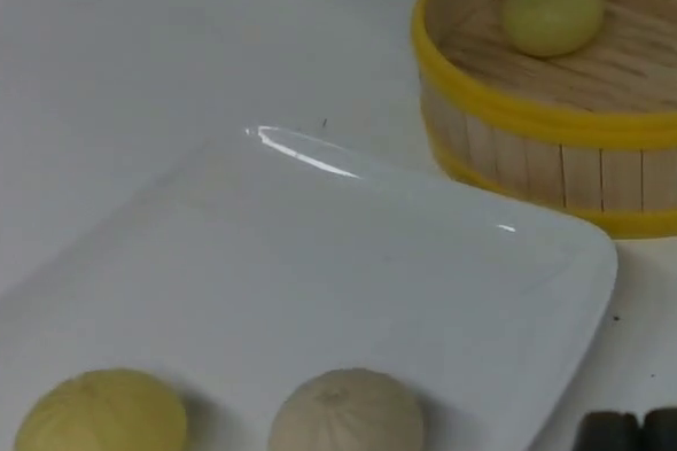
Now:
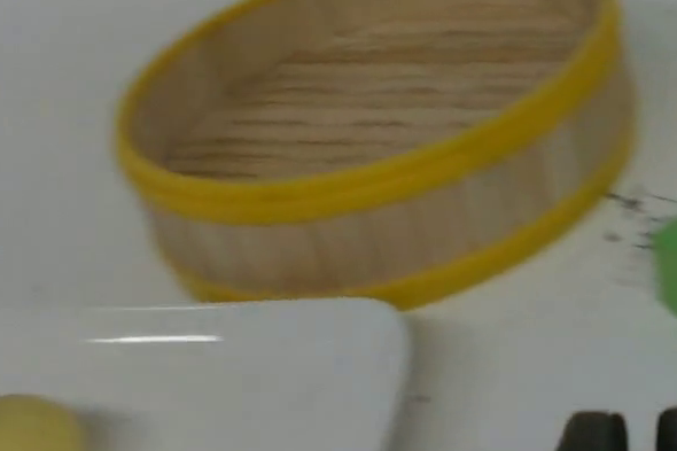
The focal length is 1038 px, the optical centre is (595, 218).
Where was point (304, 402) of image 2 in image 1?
[520, 293]
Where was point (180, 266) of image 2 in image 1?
[436, 146]
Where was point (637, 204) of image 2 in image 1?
out of view
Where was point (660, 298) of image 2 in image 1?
out of view
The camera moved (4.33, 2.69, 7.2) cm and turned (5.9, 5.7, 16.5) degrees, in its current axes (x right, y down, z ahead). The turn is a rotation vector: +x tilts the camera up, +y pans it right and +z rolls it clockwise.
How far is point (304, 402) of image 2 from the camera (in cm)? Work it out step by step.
In image 1: (520, 293)
Lens distortion: small
Corrected for the turn = (520, 293) rotated by (-5.9, -5.7, -16.5) degrees = (455, 436)
Disparity in x = 455 - 304 = 151 px
Pixels from centre = 455 - 595 = -140 px
Depth = (focal length * move right - pixels from centre * move ahead) / disparity = (1038 * 4.33 - (-140) * 7.2) / 151 = (4494.54 - (-1008)) / 151 = 5502.54 / 151 = 36.4 cm
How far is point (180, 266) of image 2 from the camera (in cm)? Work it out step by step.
In image 1: (436, 146)
Lens distortion: small
Corrected for the turn = (436, 146) rotated by (-5.9, -5.7, -16.5) degrees = (331, 315)
Disparity in x = 331 - 180 = 151 px
Pixels from centre = 331 - 595 = -264 px
Depth = (focal length * move right - pixels from centre * move ahead) / disparity = (1038 * 4.33 - (-264) * 7.2) / 151 = (4494.54 - (-1900.8)) / 151 = 6395.34 / 151 = 42.4 cm
